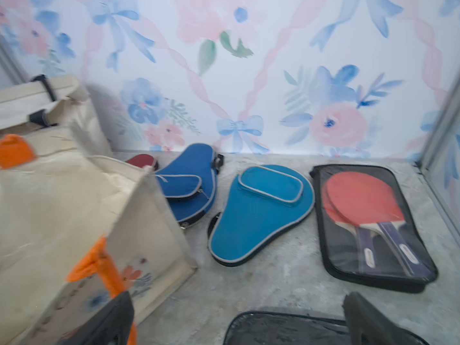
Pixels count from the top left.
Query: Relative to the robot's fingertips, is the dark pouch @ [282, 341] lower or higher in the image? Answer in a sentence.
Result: In the image, the dark pouch @ [282, 341] appears lower than the robot's fingertips.
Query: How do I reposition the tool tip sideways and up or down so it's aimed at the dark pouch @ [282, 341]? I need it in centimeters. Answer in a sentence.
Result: Relative to where the gripper currently aims, the dark pouch @ [282, 341] lies 5.7 cm to the right and 27.0 cm down.
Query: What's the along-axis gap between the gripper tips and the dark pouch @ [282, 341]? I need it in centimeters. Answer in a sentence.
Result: The gripper's remaining advance to be level with the dark pouch @ [282, 341] is 13.4 cm.
